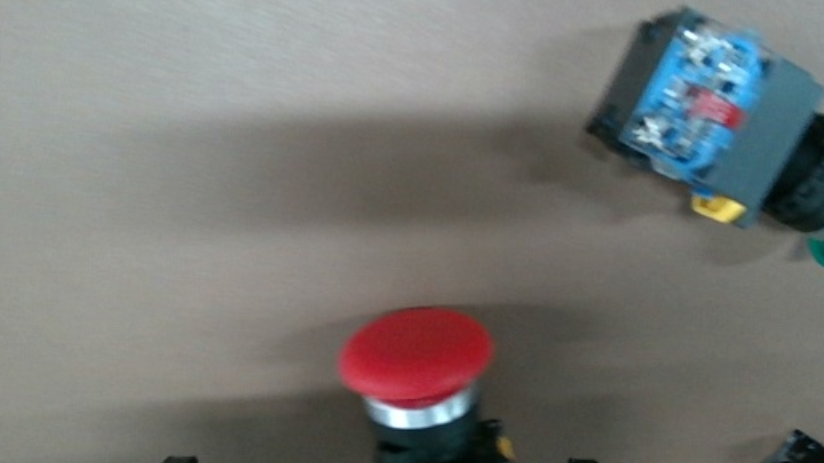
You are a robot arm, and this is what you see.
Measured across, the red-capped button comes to 3.8 cm.
